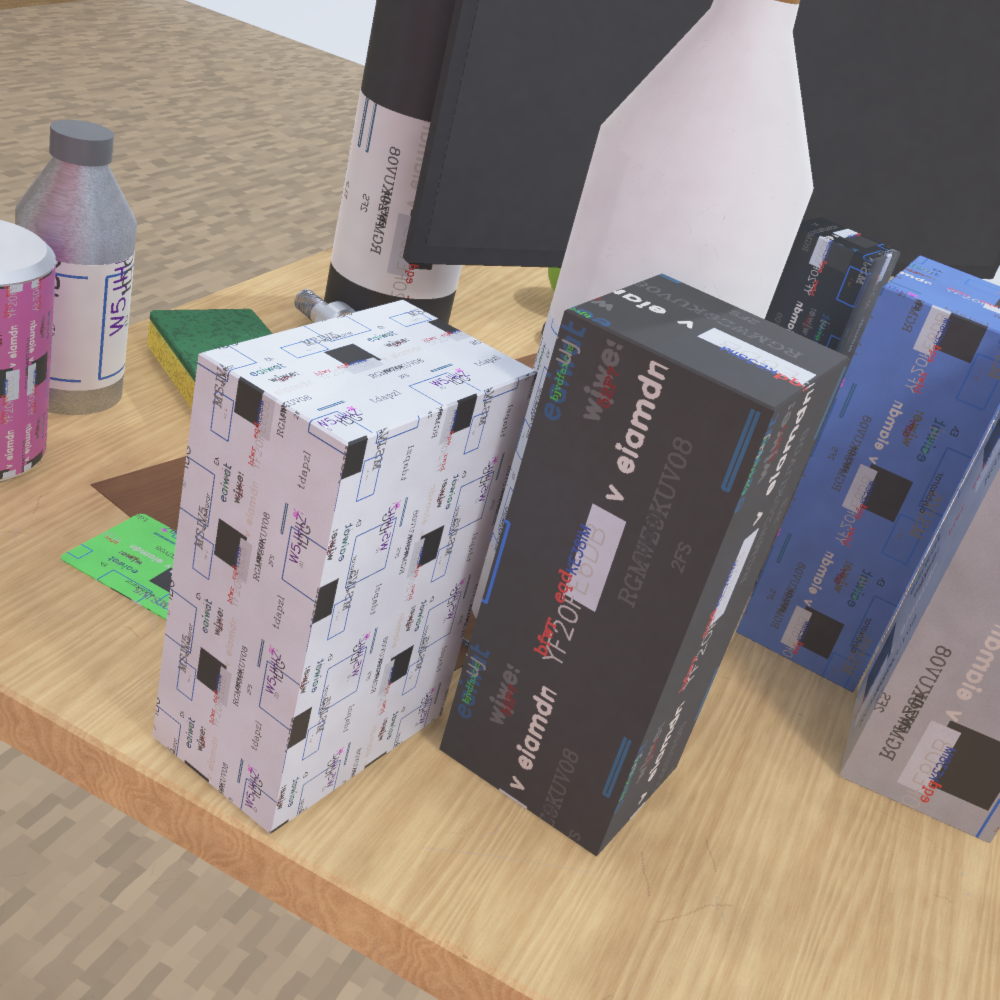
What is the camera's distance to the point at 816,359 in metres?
0.41

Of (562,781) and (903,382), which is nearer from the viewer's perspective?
(562,781)

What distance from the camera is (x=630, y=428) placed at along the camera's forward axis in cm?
39.7

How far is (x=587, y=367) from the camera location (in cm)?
39.9

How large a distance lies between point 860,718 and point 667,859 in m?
0.13

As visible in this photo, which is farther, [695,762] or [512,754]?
[695,762]

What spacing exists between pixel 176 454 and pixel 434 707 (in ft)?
0.75

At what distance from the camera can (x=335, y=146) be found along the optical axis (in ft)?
14.58

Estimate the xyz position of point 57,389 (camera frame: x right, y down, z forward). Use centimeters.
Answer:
(-23.4, -5.9, 63.9)

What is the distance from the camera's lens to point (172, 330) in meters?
0.71

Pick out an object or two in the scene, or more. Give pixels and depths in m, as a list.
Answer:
- box [330, 547]: 0.374 m

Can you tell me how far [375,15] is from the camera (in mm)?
731

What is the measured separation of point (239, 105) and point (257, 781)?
4.56 meters

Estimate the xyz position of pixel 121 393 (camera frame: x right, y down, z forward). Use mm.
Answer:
(-212, -60, 674)

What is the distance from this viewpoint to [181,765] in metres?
0.46

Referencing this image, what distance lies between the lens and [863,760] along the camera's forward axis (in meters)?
0.54

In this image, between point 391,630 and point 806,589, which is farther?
point 806,589

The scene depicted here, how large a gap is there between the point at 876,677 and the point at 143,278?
2818mm
